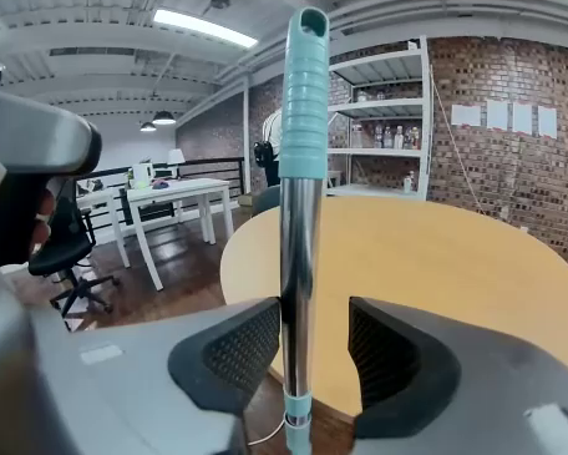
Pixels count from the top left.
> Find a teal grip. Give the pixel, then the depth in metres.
(304, 77), 0.08 m
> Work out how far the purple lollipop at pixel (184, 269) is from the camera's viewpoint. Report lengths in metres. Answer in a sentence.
I can't answer that: there isn't a purple lollipop in the photo.
